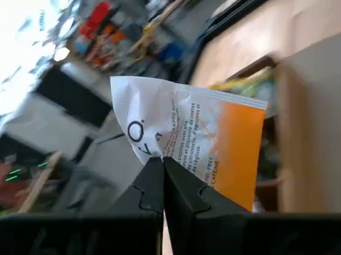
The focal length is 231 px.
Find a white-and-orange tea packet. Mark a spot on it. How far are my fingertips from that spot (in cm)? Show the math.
Where the fingertips would meet: at (163, 169), depth ≈ 11.0 cm
White-and-orange tea packet: at (196, 145), depth ≈ 11.1 cm
Ahead = object depth − fingertip depth = 11.1 − 11.0 = 0.1 cm
Right of the fingertips ≈ 1.7 cm
Down from the fingertips ≈ -1.1 cm
Straight-line distance = √(ahead² + right² + down²) = √(0.1² + 1.7² + (-1.1)²) = 2.0 cm
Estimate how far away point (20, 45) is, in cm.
429.9
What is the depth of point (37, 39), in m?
4.50
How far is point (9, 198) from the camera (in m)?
2.57
